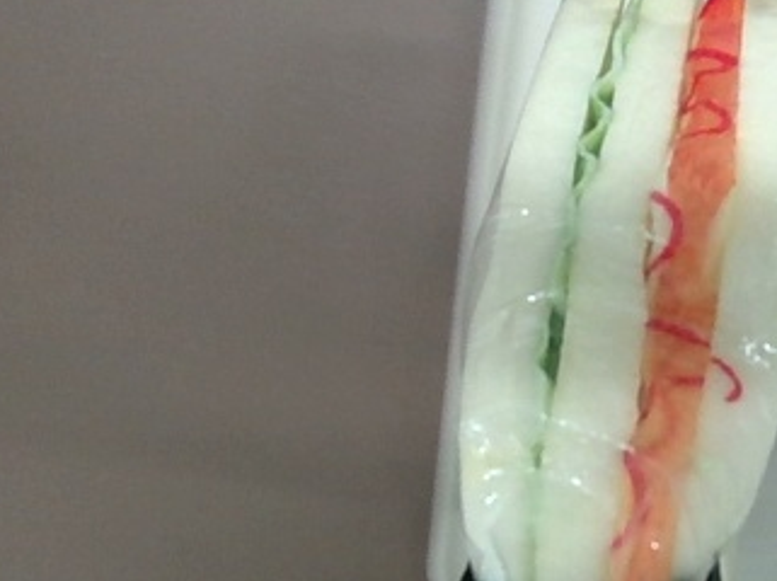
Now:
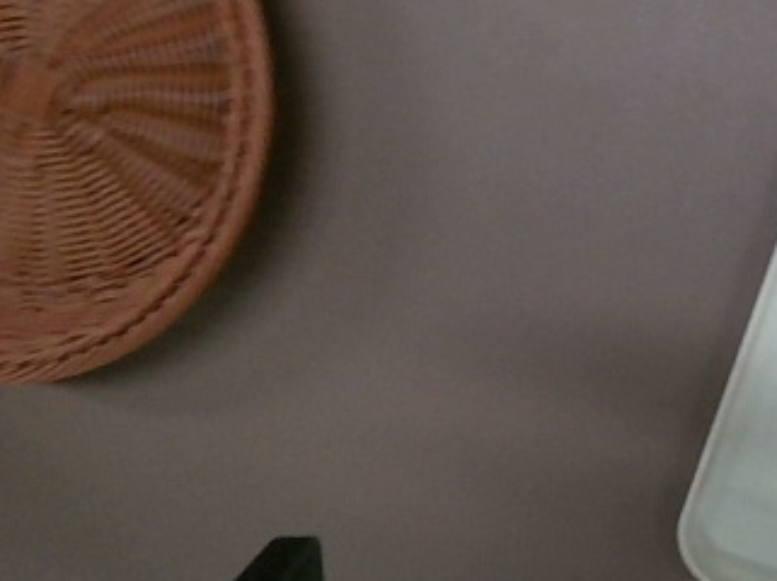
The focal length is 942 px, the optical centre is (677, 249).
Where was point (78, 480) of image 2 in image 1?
out of view
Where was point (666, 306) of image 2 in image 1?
[348, 248]
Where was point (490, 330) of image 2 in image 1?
[91, 333]
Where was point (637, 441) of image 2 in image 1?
[355, 462]
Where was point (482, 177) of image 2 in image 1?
[12, 94]
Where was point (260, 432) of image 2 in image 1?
out of view
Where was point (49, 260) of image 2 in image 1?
out of view
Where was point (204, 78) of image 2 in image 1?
out of view
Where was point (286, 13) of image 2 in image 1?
out of view
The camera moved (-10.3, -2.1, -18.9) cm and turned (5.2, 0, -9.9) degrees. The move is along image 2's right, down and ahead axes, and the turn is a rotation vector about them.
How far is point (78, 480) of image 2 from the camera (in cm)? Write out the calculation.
Same point in image 1: out of view, so can't triangulate
Depth ≈ 52.8 cm
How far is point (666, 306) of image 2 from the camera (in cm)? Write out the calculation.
Same point in image 1: (348, 248)
Lens distortion: small
With the camera's turn undone = (348, 248) rotated by (-5.2, 0, 9.9) degrees = (345, 277)
Shift in x = 345 − 666 = -321 px
Pixels from centre = 345 − 677 = -332 px
Depth = (focal length × move right − pixels from centre × move ahead) / shift = (942 × (-10.3) − (-332) × (-18.9)) / (-321) = (-9702.6 − 6274.8) / (-321) = -15977.4 / (-321) = 49.8 cm
